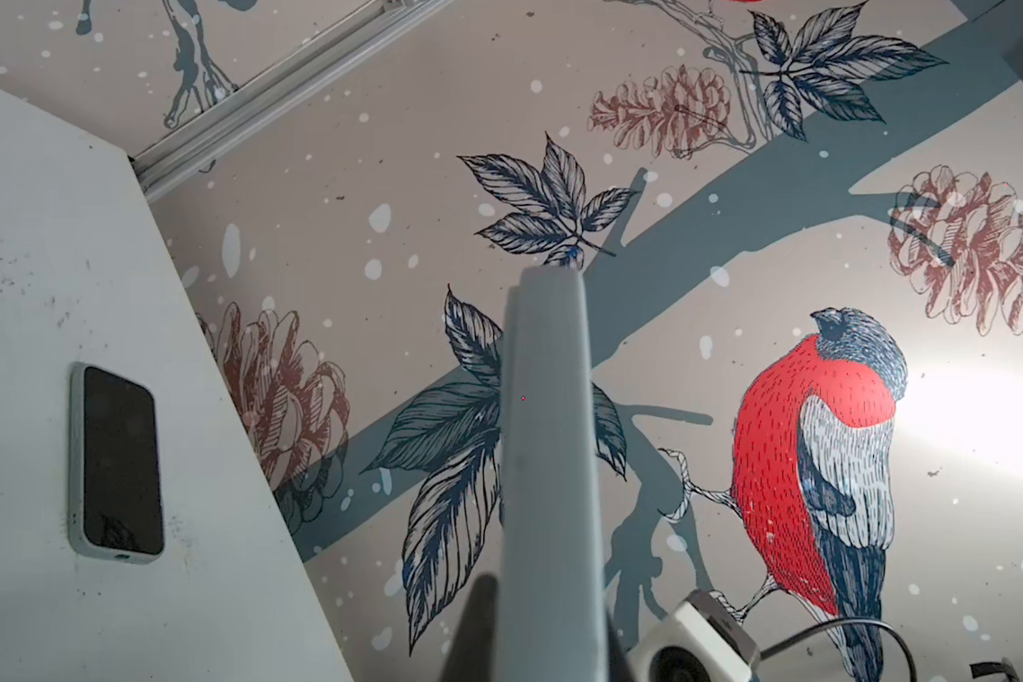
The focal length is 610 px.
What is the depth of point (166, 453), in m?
0.544
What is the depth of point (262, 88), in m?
0.801
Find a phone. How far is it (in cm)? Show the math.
Position in the image: (110, 476)
Edges: (116, 375), (116, 560)
Size in the image = 560 - 375 = 185 px
Physical size ~ 14.7 cm
Depth = focal length * physical size / size in the image = 610 * 14.7 / 185 = 48.5 cm
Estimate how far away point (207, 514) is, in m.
0.548
